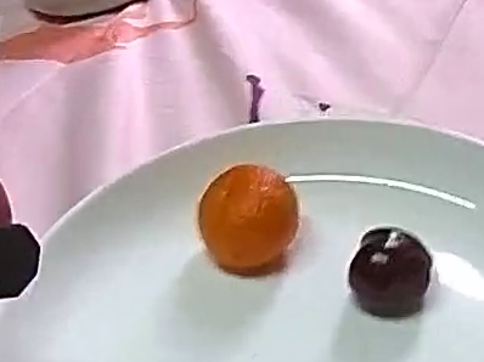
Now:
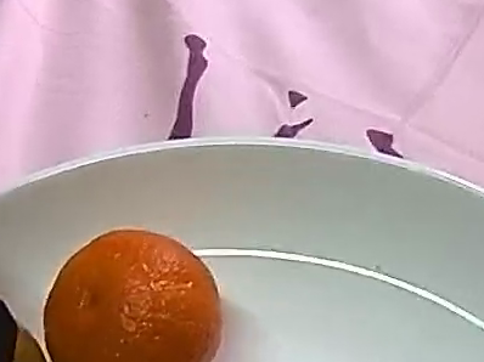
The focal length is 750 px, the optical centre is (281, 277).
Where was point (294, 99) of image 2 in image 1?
[322, 107]
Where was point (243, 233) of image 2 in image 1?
[306, 169]
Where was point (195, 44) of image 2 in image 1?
[253, 80]
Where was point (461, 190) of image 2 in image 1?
[428, 130]
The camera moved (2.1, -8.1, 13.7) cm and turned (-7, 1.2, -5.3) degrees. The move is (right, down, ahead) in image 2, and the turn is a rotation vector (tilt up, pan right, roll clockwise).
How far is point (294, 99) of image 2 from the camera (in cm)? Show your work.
Match in image 1: (322, 107)
Lens distortion: small
Corrected for the turn = (322, 107) rotated by (7, -1.2, 5.3) degrees = (328, 12)
Shift in y = 12 - 99 = -87 px
Pixels from centre = 12 - 277 = -265 px
Depth = (focal length * move down - pixels from centre * move ahead) / shift = (750 * (-8.1) - (-265) * 13.7) / (-87) = (-6075 - (-3630.5)) / (-87) = -2444.5 / (-87) = 28.1 cm
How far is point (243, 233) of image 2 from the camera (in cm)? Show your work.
Match in image 1: (306, 169)
Lens distortion: small
Corrected for the turn = (306, 169) rotated by (7, -1.2, 5.3) degrees = (305, 76)
Shift in y = 76 - 233 = -157 px
Pixels from centre = 76 - 277 = -201 px
Depth = (focal length * move down - pixels from centre * move ahead) / shift = (750 * (-8.1) - (-201) * 13.7) / (-157) = (-6075 - (-2753.7)) / (-157) = -3321.3 / (-157) = 21.2 cm
